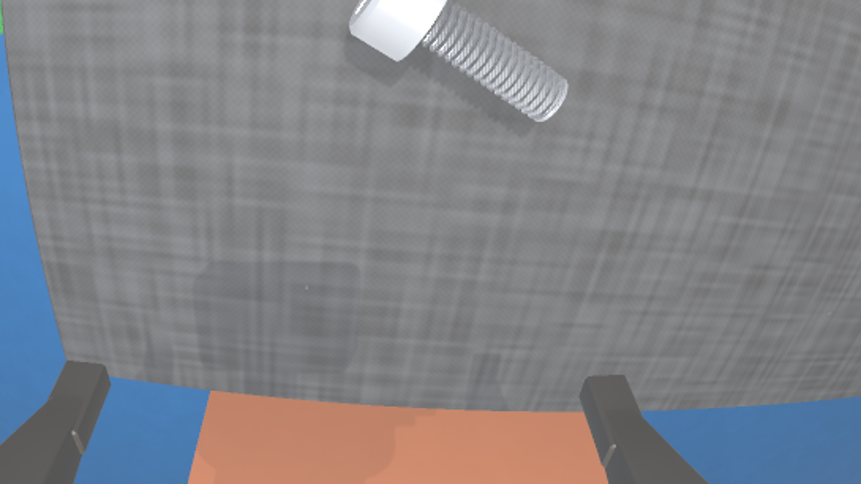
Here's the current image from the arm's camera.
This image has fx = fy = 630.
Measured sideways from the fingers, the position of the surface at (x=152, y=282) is eight centimetres to the left.
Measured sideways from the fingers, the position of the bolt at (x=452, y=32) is three centimetres to the right.
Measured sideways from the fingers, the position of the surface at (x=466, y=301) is four centimetres to the right.
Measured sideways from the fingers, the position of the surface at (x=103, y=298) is ten centimetres to the left.
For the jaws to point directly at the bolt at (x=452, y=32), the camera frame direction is up.
